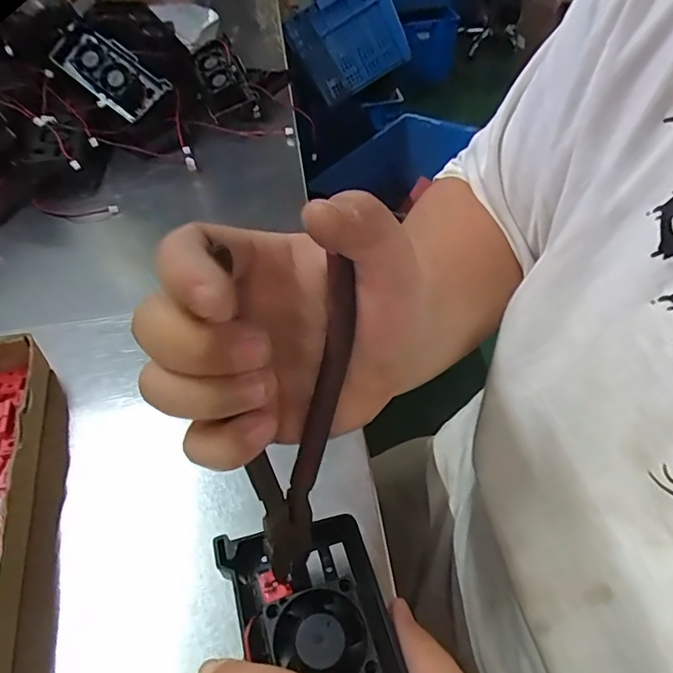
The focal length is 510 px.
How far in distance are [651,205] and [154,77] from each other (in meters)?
0.636

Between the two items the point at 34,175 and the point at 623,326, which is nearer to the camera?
the point at 623,326

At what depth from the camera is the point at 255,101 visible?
674mm

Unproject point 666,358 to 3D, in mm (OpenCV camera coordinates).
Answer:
(130, 9, 199)

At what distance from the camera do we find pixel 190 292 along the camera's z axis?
147 mm

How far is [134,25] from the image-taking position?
2.186ft

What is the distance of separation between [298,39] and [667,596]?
1799 millimetres

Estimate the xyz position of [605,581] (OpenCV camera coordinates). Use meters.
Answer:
(0.121, 0.110, 0.228)

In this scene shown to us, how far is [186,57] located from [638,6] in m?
0.611

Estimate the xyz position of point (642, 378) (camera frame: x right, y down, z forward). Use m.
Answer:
(0.126, 0.017, 0.209)

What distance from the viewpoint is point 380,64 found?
190.1cm

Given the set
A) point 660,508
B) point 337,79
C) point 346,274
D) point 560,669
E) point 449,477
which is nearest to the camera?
point 346,274

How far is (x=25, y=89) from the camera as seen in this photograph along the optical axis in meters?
0.612

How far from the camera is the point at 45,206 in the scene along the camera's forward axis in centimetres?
56.6

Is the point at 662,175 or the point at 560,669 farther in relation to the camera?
the point at 560,669

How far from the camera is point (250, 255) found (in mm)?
181

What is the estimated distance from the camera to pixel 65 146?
58.1 centimetres

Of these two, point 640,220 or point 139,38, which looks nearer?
point 640,220

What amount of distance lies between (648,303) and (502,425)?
0.109m

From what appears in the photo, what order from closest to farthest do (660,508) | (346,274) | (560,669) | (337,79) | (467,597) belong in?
(346,274), (660,508), (560,669), (467,597), (337,79)

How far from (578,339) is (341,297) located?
124 millimetres

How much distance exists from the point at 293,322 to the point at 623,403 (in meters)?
0.146

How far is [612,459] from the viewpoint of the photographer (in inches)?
8.95
